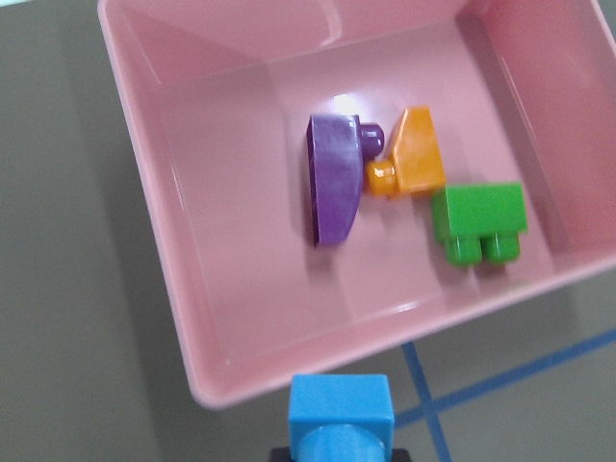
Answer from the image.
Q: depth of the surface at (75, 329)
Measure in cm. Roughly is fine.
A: 30cm
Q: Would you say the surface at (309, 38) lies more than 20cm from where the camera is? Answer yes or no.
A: Yes
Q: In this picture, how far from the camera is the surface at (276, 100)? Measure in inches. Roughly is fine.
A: 14in
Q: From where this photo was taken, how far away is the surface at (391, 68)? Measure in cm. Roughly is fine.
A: 38cm
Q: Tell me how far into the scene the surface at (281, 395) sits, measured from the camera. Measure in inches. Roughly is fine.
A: 12in
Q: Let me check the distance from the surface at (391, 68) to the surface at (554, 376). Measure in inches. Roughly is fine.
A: 11in
